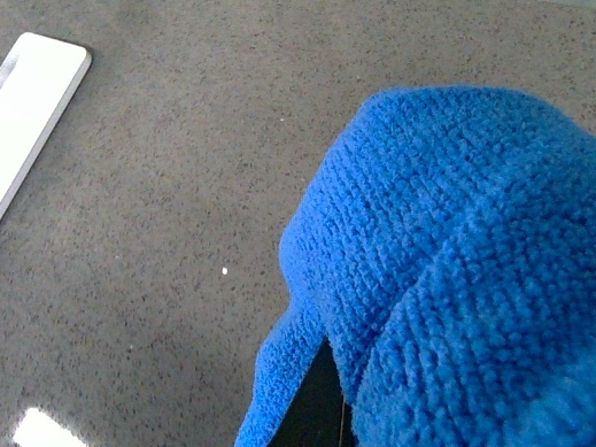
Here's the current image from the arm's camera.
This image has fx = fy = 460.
I need to know which of the towel at (497, 302) and the spot at pixel (44, 138) is farther from the camera.
Answer: The spot at pixel (44, 138), it's more distant.
what depth is the spot at pixel (142, 233) at
Roughly is fine.
Answer: The camera is 39 cm from the spot at pixel (142, 233).
I want to know how far the spot at pixel (59, 338) is from the camera. Roughly is fine.
Answer: Depth: 39 cm.
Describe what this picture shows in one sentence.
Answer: A bright blue, fluffy cloth is bunched up over a speckled grey-brown surface, with part of a flat white object at the upper left.
Tell me how far into the scene the spot at pixel (161, 208) sits, measured from the camera. Roughly is fine.
Answer: The spot at pixel (161, 208) sits about 40 cm away.
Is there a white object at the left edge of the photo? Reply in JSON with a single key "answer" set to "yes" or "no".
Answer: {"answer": "yes"}
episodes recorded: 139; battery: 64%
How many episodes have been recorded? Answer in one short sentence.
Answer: 139 episodes have been recorded.
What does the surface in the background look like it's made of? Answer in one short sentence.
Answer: It looks like speckled stone or a similar composite.
